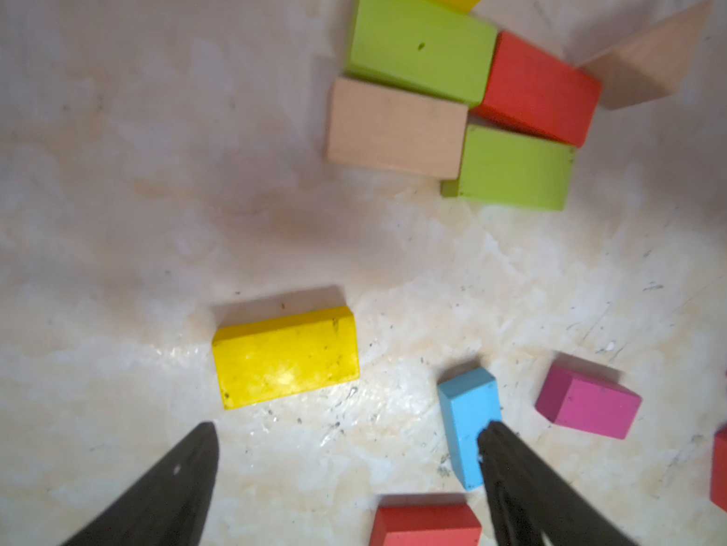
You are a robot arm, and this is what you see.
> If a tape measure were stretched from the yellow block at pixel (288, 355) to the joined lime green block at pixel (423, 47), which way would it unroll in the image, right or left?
right
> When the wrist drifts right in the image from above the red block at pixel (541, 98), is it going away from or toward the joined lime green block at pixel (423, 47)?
away from
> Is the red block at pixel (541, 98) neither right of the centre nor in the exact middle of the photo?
no
